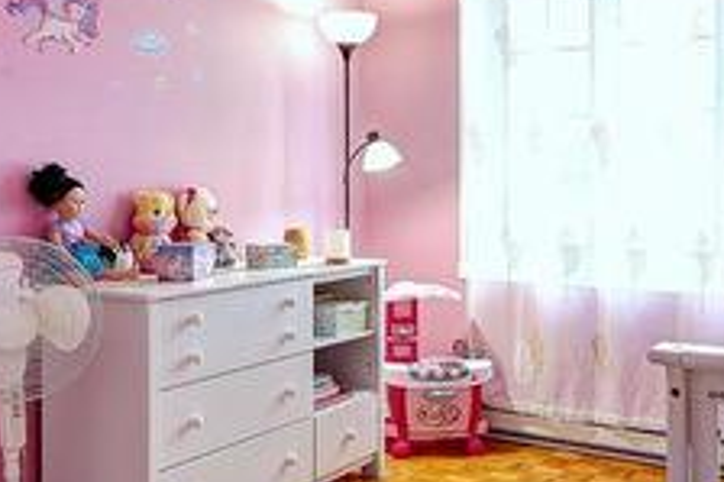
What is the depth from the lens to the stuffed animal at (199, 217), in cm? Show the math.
Edges: (196, 185), (196, 241)
True size across the view ≈ 19.5 cm
Size in the image = 241 - 185 = 56 px
Focal length ≈ 880 px
Depth = focal length · true size / size in the image = 880 · 19.5 / 56 = 306.4 cm
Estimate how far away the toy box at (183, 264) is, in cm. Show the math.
Edges: (152, 262), (215, 262)
True size across the view ≈ 19.2 cm
Size in the image = 215 - 152 = 63 px
Depth = focal length · true size / size in the image = 880 · 19.2 / 63 = 268.2 cm
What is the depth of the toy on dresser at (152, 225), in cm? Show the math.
Edges: (155, 188), (148, 271)
True size across the view ≈ 27.0 cm
Size in the image = √((155 - 148)² + (271 - 188)²) = 83 px
Depth = focal length · true size / size in the image = 880 · 27.0 / 83 = 286.3 cm
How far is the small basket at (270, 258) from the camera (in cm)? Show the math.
Edges: (244, 259), (297, 258)
True size across the view ≈ 18.2 cm
Size in the image = √((297 - 244)² + (259 - 258)²) = 53 px
Depth = focal length · true size / size in the image = 880 · 18.2 / 53 = 302.2 cm
